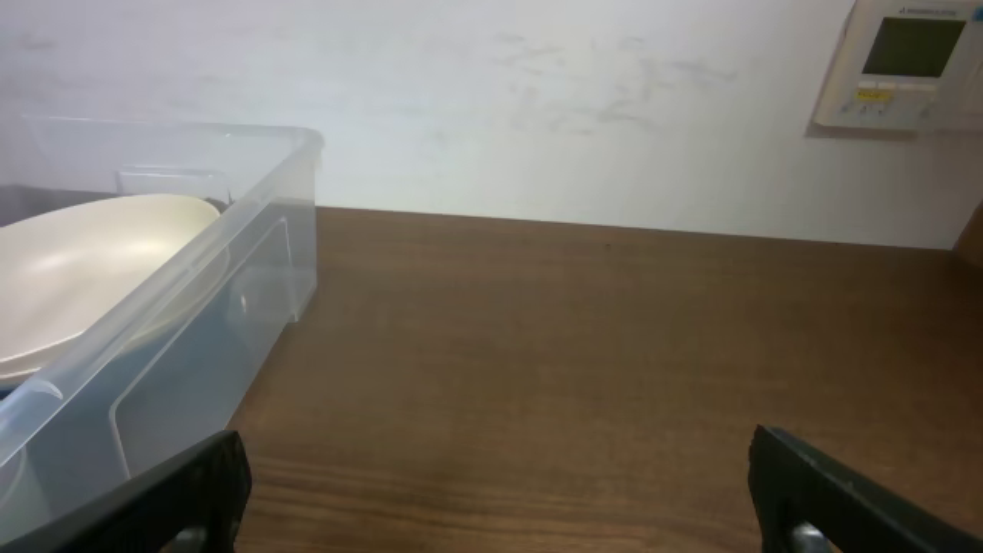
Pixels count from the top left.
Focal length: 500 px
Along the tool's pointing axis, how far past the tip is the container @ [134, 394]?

Roughly 95 mm.

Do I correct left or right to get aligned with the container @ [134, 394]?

Left.

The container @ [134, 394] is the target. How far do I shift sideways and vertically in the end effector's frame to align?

Left: 148 mm, down: 60 mm.

